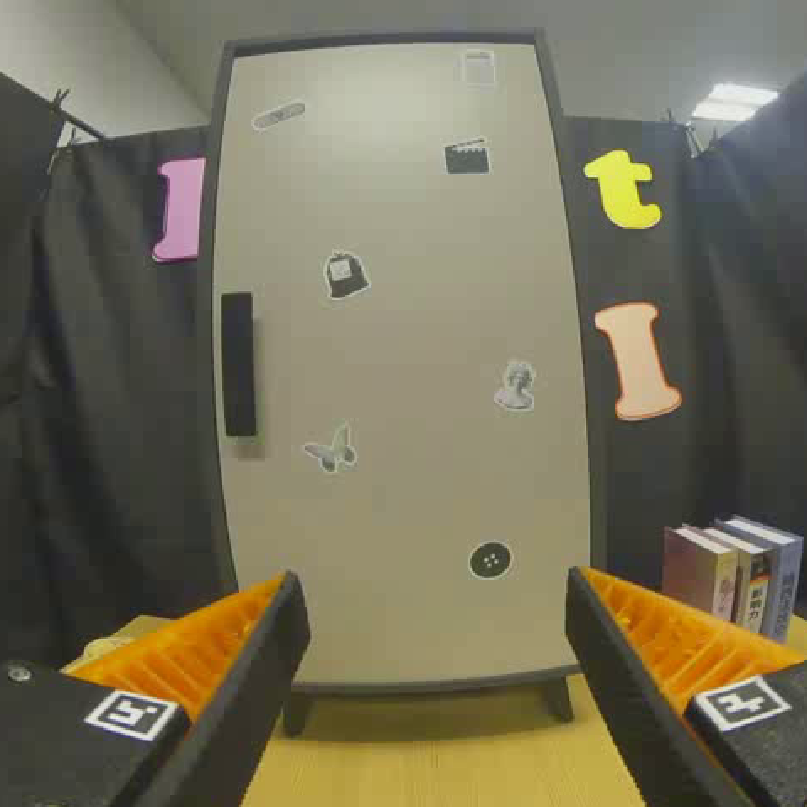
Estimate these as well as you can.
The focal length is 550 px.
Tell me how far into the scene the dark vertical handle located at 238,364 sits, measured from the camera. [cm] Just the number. 48.7
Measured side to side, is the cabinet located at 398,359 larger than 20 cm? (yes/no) Yes
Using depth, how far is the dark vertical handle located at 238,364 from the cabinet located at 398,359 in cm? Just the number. 15.0
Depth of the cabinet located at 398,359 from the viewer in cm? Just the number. 51.2
